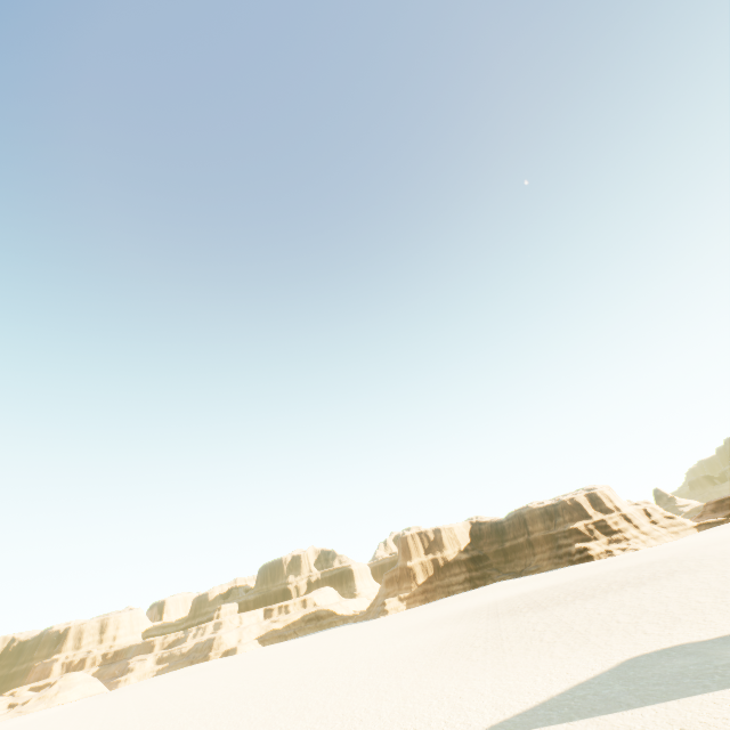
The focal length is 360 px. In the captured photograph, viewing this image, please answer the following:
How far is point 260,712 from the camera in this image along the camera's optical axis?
18984mm

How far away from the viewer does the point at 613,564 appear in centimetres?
5488

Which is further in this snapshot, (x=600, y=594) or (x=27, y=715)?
(x=27, y=715)

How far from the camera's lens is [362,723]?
41.8 ft

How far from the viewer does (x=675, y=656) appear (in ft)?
36.3

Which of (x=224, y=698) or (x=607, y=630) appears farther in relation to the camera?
(x=224, y=698)

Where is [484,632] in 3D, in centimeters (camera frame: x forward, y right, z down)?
(2492, 814, 1826)

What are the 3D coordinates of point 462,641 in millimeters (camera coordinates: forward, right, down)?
(23672, 6325, 17939)

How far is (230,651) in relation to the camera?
77.1 meters

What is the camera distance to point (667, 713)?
7906 millimetres

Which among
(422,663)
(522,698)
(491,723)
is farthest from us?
(422,663)

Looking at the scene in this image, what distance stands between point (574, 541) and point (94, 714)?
263ft

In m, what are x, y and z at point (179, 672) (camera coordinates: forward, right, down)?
(69.50, -35.29, 58.53)

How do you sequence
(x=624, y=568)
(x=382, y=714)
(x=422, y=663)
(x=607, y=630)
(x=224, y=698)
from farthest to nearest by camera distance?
(x=624, y=568) → (x=224, y=698) → (x=422, y=663) → (x=607, y=630) → (x=382, y=714)

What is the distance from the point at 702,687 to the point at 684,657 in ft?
9.03

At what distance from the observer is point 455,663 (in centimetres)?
1808

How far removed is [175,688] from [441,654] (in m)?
45.2

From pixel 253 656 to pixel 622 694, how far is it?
251 ft

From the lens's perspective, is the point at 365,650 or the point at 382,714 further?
the point at 365,650

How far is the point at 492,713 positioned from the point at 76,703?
9858 cm

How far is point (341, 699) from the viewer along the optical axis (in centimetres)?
1697

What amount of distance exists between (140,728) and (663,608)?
32206 mm

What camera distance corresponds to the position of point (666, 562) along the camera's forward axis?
122ft
